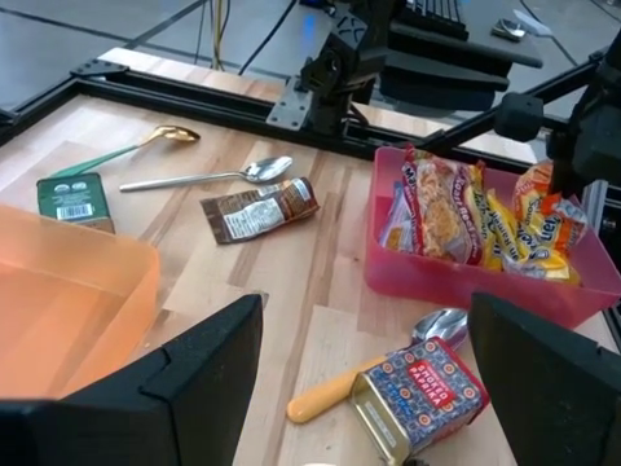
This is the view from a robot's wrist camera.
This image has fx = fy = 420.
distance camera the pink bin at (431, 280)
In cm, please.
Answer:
40.1 centimetres
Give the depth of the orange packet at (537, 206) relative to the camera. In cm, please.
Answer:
42.2 centimetres
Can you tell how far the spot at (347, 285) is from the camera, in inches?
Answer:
17.0 inches
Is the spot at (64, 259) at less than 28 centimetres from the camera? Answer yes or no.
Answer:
no
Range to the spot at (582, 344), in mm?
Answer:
73 millimetres
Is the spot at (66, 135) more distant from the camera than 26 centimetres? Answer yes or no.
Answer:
yes
